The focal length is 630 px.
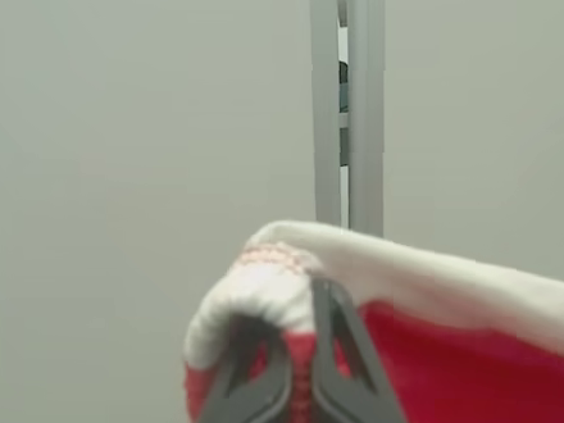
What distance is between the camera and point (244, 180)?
1.829 ft

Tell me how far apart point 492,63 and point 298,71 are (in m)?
0.19

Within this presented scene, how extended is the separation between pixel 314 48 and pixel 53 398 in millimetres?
382

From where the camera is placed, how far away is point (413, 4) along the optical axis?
0.58 meters

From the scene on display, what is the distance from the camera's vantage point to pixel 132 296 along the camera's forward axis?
1.768 ft

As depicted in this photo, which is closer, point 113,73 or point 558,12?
point 113,73

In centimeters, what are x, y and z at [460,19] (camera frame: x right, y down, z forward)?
(16.5, -17.6, 59.4)

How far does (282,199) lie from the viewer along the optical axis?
0.57m

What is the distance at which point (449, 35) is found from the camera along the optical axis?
59.2 cm

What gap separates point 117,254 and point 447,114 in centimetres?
32.6

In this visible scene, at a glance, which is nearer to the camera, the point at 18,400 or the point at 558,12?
the point at 18,400

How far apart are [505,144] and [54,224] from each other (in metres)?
0.42

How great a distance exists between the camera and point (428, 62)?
0.58 metres

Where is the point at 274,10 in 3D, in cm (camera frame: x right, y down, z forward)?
(-0.5, -17.0, 54.7)

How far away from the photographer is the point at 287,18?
0.55 m

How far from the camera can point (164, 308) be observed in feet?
1.80

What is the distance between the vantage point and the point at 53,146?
508 mm

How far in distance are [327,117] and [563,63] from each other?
0.813 feet

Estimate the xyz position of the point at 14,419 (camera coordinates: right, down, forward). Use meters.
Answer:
(-0.231, 0.180, 0.522)

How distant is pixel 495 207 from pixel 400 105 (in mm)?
143
